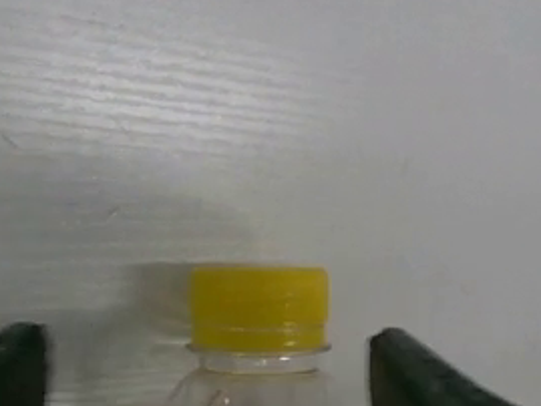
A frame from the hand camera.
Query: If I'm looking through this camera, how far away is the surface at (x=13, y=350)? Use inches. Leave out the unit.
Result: 5.0
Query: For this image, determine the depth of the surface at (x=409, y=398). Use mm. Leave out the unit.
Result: 119
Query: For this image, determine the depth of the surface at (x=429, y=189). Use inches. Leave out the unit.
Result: 9.2
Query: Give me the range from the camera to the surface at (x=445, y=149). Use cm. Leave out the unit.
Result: 23.5
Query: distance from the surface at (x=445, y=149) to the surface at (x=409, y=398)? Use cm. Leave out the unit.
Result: 12.8
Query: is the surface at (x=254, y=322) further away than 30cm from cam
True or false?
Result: False.
